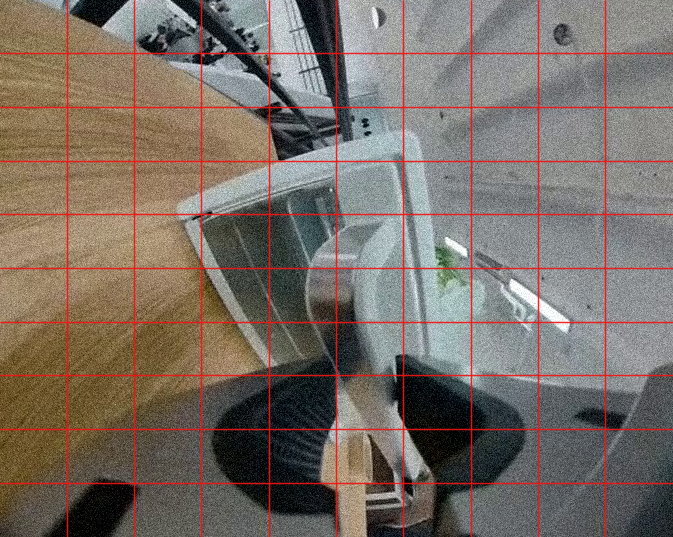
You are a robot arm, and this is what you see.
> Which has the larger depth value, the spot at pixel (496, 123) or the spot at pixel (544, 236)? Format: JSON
{"result": "spot at pixel (496, 123)"}
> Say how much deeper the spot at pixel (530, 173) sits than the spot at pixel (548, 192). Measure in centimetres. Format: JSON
{"result_cm": 40}
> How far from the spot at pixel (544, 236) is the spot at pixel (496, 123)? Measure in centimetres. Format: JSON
{"result_cm": 224}
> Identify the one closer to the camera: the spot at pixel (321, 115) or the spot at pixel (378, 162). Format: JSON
{"result": "spot at pixel (378, 162)"}
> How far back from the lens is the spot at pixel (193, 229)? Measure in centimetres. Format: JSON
{"result_cm": 23}
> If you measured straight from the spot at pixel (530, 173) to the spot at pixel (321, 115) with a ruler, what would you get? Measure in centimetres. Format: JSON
{"result_cm": 463}
